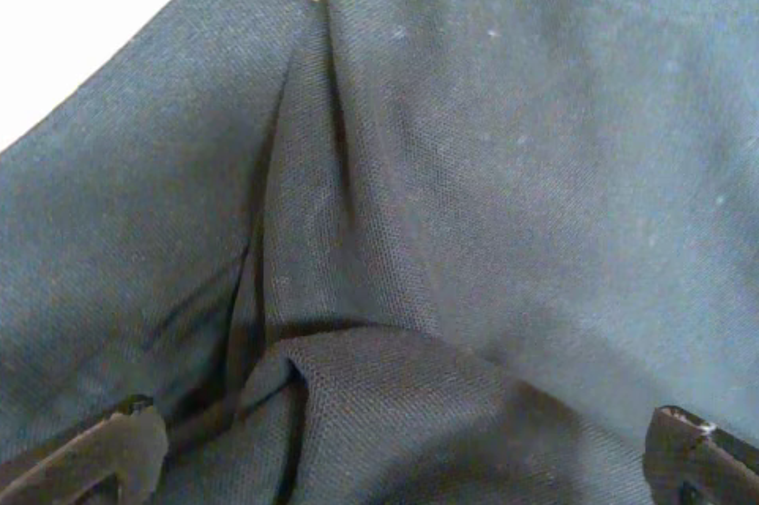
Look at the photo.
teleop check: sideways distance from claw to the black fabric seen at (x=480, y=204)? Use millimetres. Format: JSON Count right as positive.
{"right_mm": 23}
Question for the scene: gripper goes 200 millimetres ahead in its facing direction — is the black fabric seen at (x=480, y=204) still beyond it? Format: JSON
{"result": false}
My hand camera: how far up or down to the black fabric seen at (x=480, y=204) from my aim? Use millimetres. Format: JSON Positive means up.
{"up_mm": 13}
